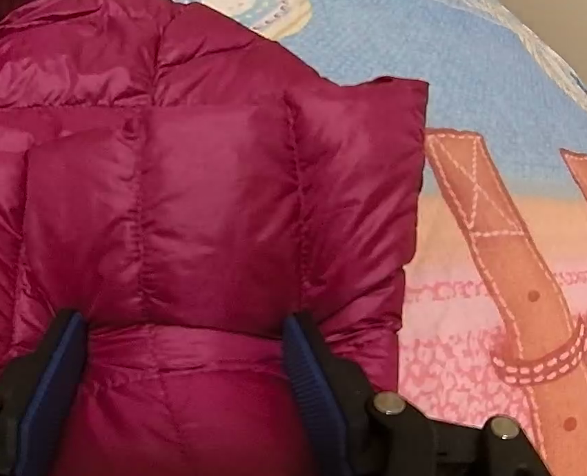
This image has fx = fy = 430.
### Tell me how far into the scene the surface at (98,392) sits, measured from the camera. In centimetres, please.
8.9 centimeters

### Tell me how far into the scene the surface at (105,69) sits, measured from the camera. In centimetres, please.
14.8 centimeters

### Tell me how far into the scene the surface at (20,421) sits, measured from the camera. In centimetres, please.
6.0 centimeters

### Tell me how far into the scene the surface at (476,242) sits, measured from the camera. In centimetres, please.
16.9 centimeters

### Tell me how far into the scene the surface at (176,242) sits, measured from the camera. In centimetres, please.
10.4 centimeters

